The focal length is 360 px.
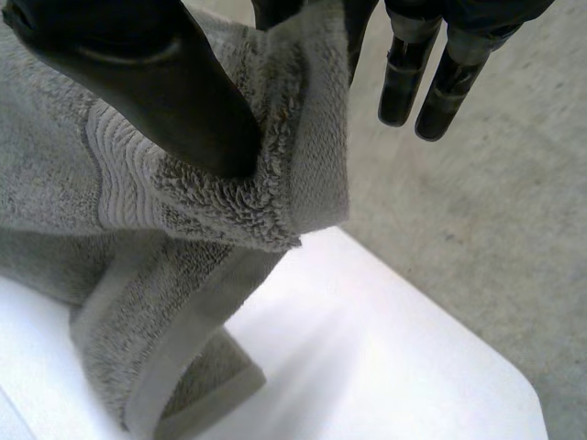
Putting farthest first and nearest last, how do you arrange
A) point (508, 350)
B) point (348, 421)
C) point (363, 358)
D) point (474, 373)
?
1. point (508, 350)
2. point (474, 373)
3. point (363, 358)
4. point (348, 421)

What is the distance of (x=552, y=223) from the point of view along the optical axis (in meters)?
0.52

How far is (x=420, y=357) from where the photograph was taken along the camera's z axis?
1.530 feet

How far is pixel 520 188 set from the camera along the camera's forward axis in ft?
1.76

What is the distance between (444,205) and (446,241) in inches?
2.36

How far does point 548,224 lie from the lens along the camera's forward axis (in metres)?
0.53

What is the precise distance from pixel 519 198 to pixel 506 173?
42 mm

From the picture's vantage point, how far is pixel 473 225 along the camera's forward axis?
574mm

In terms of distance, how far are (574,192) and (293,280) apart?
0.42 m

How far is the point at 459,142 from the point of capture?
0.56 m

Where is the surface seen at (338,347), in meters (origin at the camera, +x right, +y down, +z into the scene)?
(0.055, 0.149, 0.411)

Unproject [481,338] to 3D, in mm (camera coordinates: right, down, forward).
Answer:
(317, 203, 596)

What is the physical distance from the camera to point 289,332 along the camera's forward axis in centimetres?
39.7

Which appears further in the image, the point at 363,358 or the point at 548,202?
the point at 548,202

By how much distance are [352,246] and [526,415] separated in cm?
33.7

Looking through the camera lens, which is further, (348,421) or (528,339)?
(528,339)

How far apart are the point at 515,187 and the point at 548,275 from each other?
0.14m

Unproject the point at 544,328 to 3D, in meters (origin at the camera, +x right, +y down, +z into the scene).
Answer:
(0.392, 0.172, 0.552)

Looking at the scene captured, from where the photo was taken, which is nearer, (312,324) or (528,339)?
(312,324)

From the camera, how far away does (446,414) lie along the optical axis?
0.40 m

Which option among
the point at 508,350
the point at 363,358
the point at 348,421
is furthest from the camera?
the point at 508,350

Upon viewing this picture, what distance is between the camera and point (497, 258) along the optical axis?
0.57 meters

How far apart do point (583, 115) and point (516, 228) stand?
0.17 meters
